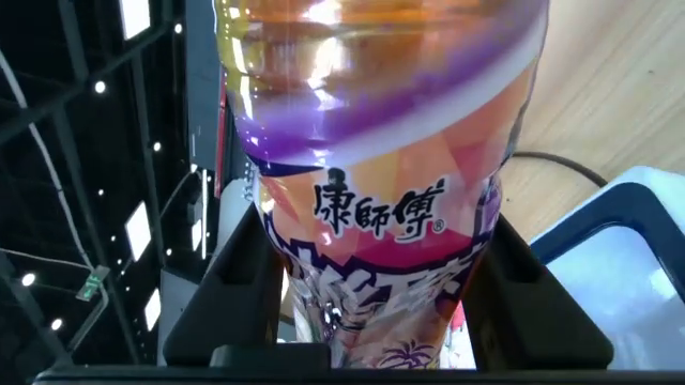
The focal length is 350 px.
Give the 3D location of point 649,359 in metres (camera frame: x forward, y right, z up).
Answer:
(0.123, 0.108, -0.058)

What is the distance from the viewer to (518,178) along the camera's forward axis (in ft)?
1.148

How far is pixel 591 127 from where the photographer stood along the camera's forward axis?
27.2 cm

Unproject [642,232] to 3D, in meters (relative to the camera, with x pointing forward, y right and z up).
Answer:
(0.131, 0.113, -0.014)

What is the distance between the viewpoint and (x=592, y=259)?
15.2 centimetres

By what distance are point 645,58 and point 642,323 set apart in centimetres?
20.5

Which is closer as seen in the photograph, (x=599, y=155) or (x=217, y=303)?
(x=217, y=303)

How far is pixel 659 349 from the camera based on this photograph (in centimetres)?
12.1

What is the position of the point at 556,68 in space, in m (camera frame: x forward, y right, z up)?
(0.335, 0.206, 0.120)

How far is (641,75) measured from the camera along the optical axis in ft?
0.783

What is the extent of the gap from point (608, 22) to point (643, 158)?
0.135m

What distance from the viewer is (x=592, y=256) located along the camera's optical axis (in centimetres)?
15.2

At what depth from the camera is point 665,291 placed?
121 mm

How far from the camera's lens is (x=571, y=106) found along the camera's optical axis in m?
0.301

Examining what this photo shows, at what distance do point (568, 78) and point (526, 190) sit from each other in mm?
107

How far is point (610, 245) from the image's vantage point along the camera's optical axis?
0.144 m

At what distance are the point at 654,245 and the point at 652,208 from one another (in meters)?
0.014

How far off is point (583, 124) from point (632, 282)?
0.631 ft

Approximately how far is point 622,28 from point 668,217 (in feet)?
0.725
